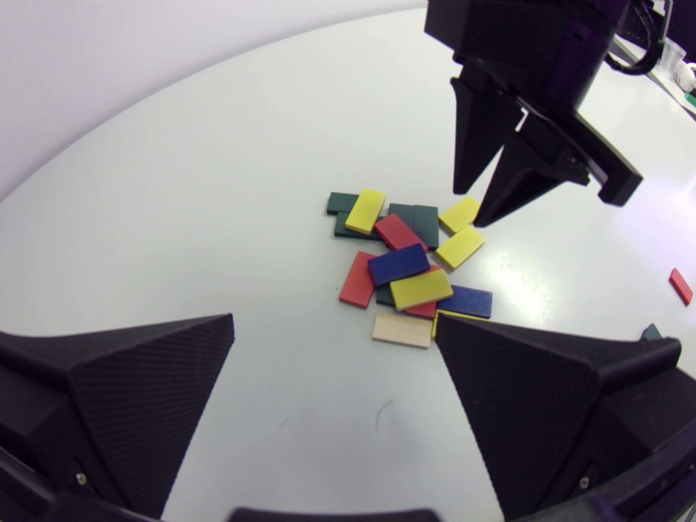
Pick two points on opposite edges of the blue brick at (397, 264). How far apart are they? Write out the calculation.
Physical size ≈ 4.2 cm
Edges: (370, 273), (425, 255)
Size in pixels = √((425 - 370)² + (273 - 255)²) = 58 px
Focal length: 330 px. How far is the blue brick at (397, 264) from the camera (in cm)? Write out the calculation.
Depth = focal length × physical size / size in pixels = 330 × 4.2 / 58 = 23.9 cm
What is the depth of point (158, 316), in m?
0.24
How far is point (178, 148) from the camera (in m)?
0.36
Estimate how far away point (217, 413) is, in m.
0.19
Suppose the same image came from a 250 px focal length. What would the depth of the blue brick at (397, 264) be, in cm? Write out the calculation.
Depth = focal length × physical size / size in pixels = 250 × 4.2 / 58 = 18.1 cm
